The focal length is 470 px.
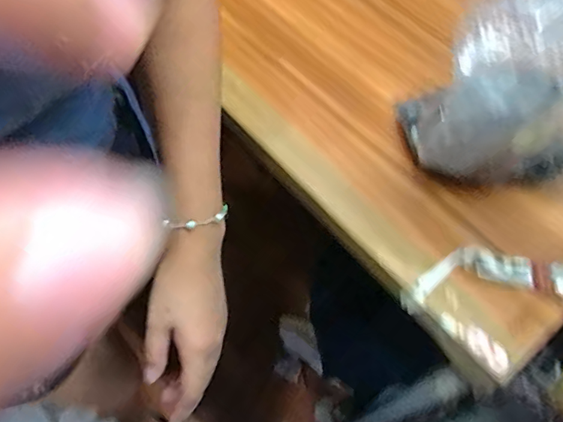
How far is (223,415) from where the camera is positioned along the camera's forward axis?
1140 mm

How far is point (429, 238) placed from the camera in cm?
40.3

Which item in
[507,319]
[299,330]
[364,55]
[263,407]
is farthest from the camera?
[263,407]

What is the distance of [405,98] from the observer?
19.05 inches

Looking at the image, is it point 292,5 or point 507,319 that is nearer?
point 507,319

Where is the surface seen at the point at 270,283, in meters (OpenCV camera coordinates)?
(-0.030, 0.187, 1.215)

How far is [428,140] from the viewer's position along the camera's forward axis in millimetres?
424

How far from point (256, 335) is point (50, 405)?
635 mm

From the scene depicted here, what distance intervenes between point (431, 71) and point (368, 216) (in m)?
0.20

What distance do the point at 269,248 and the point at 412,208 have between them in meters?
0.77

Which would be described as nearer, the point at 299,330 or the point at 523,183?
the point at 523,183

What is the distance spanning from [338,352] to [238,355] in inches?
12.98

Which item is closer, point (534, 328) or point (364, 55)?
point (534, 328)

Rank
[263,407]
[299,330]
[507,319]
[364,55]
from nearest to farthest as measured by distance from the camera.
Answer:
[507,319] → [364,55] → [299,330] → [263,407]

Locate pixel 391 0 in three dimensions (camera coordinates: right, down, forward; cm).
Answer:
(13.1, -25.2, 57.2)

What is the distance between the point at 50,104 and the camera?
22.6 cm

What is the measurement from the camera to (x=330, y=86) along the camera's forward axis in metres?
0.49

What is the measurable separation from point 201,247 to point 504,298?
9.45 inches

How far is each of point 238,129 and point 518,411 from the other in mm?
1019

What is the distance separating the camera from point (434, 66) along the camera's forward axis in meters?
0.51

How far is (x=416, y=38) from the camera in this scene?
0.54 meters

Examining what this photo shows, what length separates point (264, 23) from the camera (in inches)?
21.23

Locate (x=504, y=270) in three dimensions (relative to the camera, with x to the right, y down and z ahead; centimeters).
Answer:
(17.7, 4.7, 38.4)
